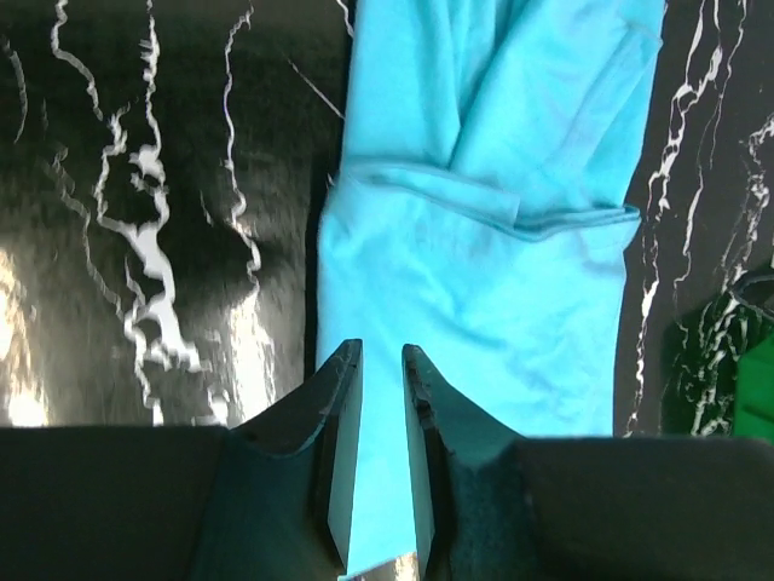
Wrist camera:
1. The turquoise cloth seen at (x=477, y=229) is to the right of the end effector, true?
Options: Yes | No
Yes
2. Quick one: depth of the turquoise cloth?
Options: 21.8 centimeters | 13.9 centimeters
21.8 centimeters
